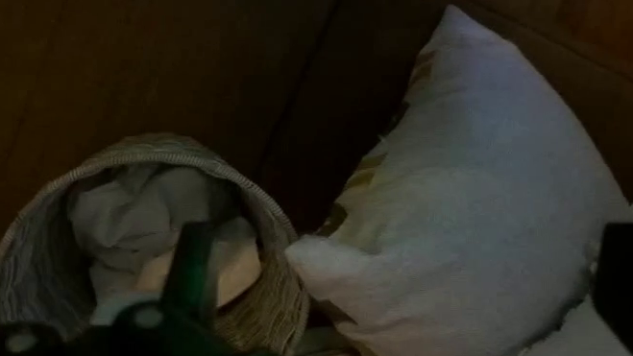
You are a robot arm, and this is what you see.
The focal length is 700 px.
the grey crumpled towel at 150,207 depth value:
75.2 cm.
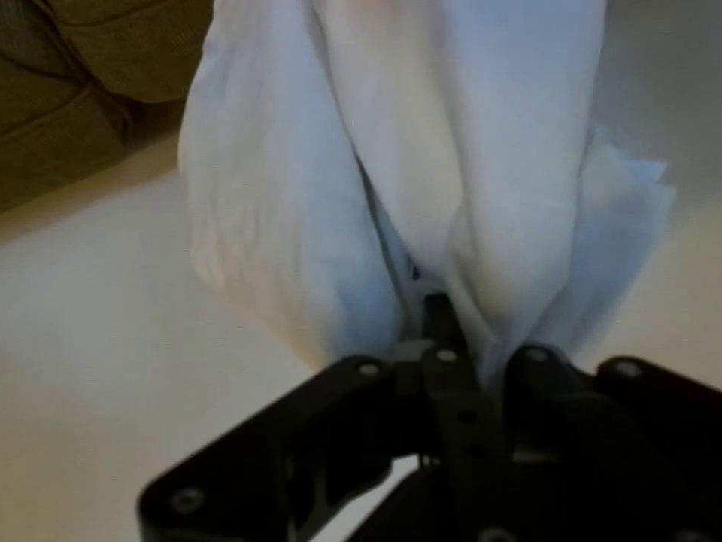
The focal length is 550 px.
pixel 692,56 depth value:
44.8 cm.
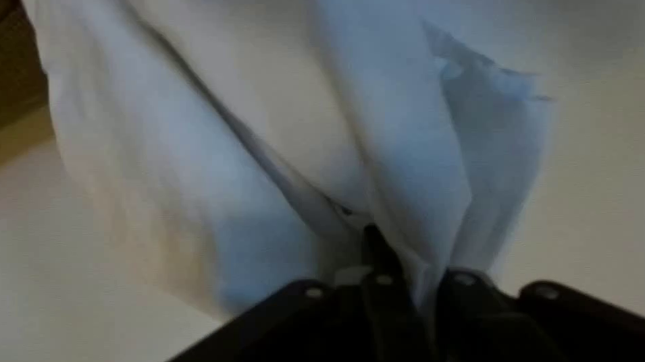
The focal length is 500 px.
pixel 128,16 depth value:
16.5 cm.
